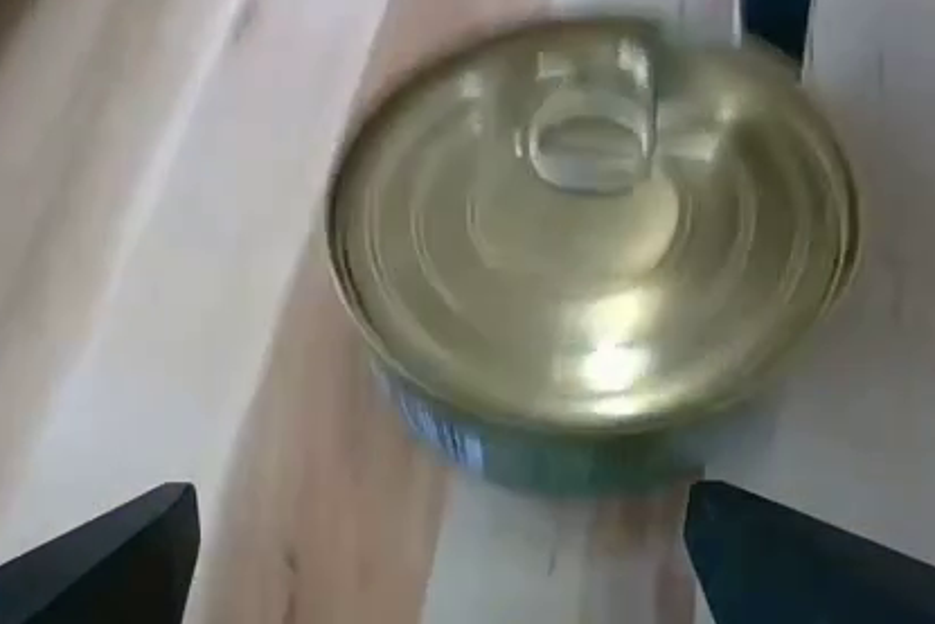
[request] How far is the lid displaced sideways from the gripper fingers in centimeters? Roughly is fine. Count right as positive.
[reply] 2
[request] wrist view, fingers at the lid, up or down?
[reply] up
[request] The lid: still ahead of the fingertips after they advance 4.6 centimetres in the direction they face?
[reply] No.
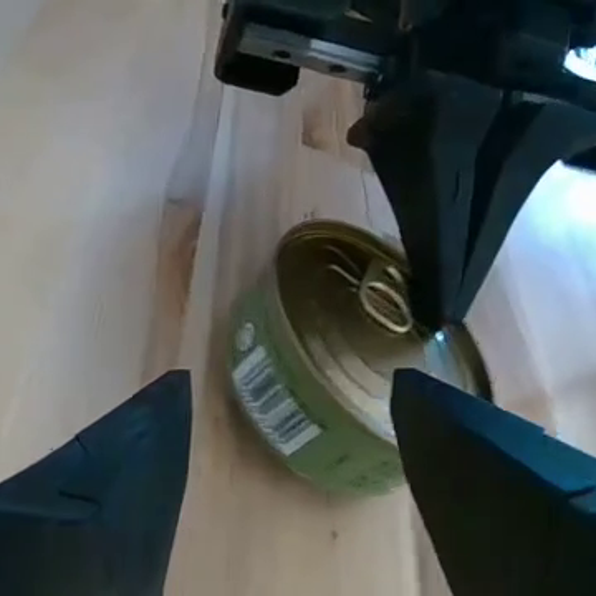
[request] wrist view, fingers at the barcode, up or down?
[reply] down
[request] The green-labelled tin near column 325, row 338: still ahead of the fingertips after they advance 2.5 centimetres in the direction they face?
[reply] Yes.
